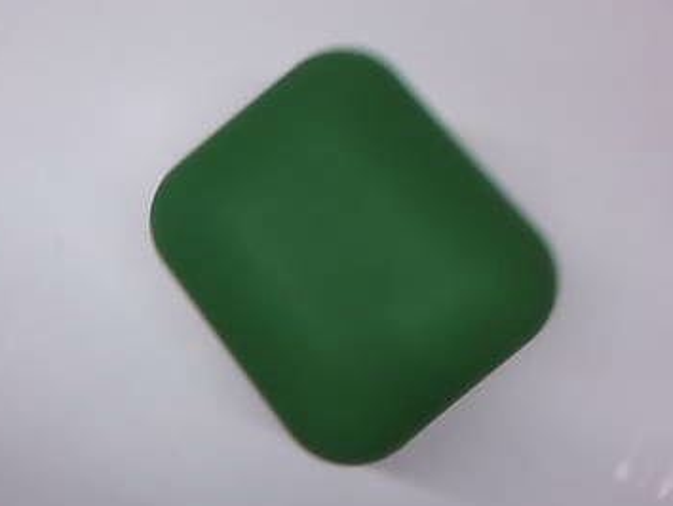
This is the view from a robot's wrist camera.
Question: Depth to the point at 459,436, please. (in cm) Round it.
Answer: The point at 459,436 sits about 28 centimetres away.

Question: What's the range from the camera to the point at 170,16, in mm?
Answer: It's about 311 millimetres away.

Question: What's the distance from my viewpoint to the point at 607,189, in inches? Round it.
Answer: The camera is 12 inches from the point at 607,189.

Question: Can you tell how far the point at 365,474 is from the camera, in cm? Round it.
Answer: It's roughly 28 centimetres from the lens.

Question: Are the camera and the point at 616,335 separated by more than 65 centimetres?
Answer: no

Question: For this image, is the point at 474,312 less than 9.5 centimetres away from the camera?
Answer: no

